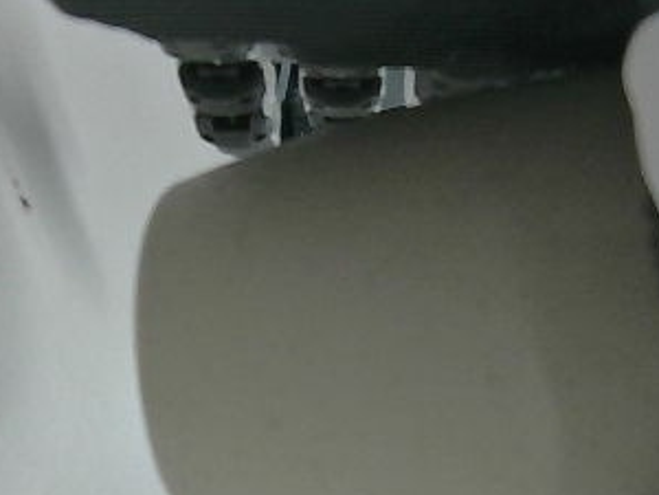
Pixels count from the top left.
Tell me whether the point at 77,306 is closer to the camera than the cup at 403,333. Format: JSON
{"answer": false}
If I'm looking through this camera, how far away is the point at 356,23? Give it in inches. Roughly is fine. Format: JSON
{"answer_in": 4}
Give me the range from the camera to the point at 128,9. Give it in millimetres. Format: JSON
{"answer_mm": 98}
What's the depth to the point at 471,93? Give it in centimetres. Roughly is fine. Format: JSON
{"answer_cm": 12}
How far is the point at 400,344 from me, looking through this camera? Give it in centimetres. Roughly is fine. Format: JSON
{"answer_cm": 11}
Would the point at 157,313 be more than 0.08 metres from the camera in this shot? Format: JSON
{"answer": true}
